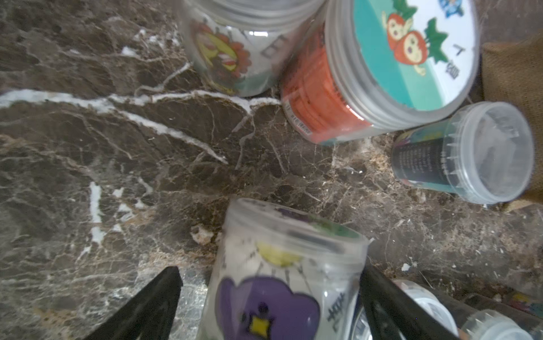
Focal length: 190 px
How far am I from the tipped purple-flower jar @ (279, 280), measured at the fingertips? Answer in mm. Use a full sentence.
Measured at the fingertips, my distance to the tipped purple-flower jar @ (279, 280) is 26 mm.
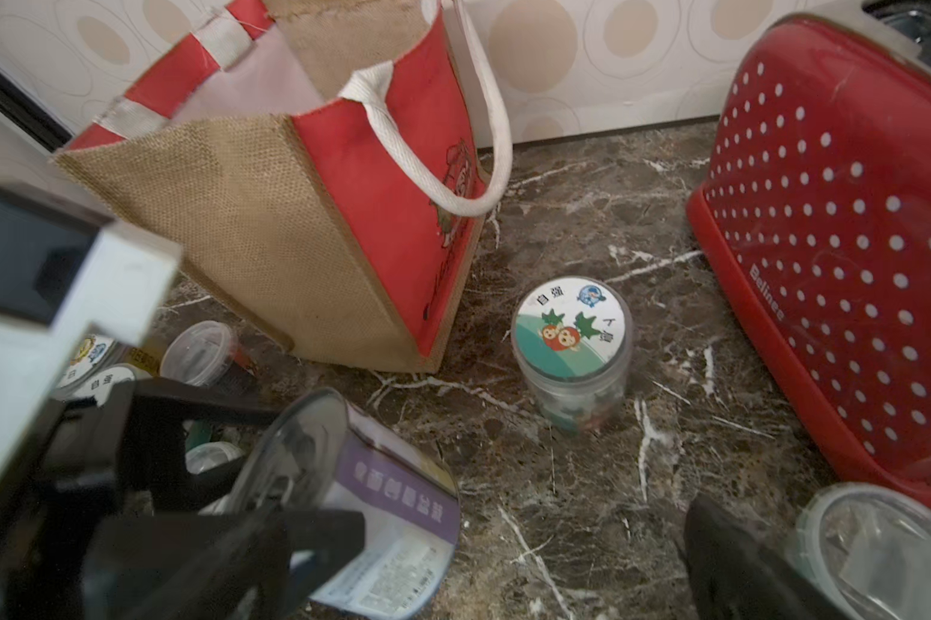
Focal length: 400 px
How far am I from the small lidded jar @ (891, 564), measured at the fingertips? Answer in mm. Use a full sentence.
Measured at the fingertips, my distance to the small lidded jar @ (891, 564) is 233 mm.
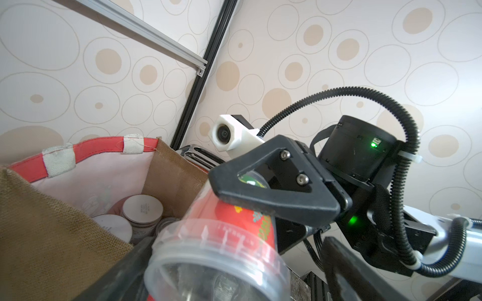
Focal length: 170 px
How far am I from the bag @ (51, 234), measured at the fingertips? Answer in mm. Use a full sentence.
Measured at the fingertips, my distance to the bag @ (51, 234) is 210 mm.
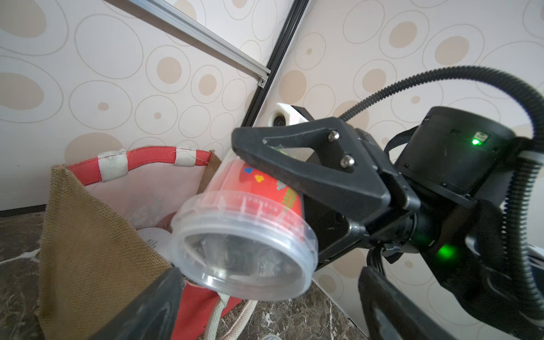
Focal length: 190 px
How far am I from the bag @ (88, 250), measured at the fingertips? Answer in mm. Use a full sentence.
Measured at the fingertips, my distance to the bag @ (88, 250) is 217 mm.
